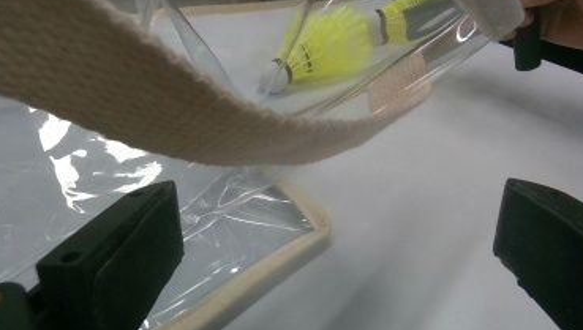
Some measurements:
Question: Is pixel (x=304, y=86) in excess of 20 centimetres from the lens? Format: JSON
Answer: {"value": true}

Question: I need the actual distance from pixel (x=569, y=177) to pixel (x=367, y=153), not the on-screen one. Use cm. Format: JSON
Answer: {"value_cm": 17.4}

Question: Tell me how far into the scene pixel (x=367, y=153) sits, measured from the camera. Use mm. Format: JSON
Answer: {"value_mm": 254}

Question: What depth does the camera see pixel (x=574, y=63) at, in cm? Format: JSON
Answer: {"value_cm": 51.5}

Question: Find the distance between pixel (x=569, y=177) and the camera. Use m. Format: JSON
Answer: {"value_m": 0.271}

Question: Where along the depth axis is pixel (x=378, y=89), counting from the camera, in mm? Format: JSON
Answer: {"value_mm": 139}

